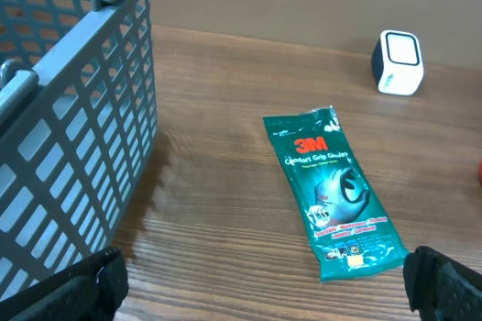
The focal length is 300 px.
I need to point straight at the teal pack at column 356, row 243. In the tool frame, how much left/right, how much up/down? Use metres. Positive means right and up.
0.113, -0.204
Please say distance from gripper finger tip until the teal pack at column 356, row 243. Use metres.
0.329
